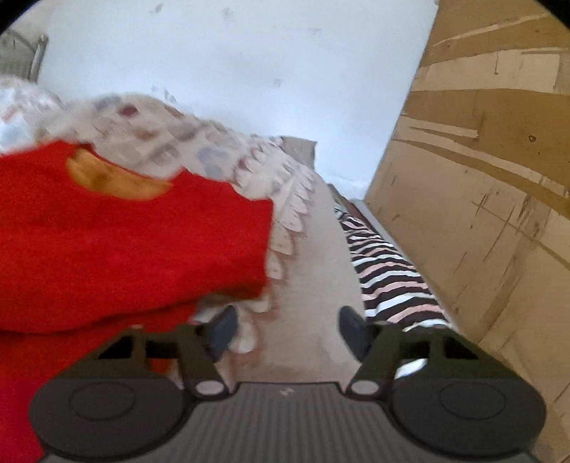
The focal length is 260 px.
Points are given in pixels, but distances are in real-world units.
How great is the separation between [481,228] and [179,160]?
2.195 ft

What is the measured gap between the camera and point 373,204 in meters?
1.181

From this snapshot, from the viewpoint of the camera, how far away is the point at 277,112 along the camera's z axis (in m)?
1.134

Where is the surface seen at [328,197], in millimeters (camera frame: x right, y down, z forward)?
(81, -100, 519)

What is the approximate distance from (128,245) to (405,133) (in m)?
1.172

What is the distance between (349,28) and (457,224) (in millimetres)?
1058

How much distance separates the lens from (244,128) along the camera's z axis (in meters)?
1.164

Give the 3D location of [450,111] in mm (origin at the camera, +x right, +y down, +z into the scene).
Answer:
(576, -483, 717)

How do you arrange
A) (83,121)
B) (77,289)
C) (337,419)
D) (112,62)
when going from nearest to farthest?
(337,419) < (77,289) < (83,121) < (112,62)

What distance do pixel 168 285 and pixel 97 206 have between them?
0.480 ft

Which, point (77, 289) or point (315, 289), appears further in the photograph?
point (315, 289)

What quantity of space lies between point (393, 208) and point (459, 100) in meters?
0.510

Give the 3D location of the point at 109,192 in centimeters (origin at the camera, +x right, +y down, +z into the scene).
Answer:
(-21.2, -6.6, 25.8)

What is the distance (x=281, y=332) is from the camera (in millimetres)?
215

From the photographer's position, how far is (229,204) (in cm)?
30.3

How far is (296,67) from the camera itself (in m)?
1.029

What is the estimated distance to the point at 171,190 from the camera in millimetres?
299

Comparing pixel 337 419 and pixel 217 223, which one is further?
pixel 217 223

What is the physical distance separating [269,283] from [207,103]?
1.173 meters

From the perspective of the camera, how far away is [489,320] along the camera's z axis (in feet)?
1.399

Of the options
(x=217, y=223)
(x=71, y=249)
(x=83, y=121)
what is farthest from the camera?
(x=83, y=121)

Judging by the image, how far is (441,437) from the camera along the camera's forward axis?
35 mm
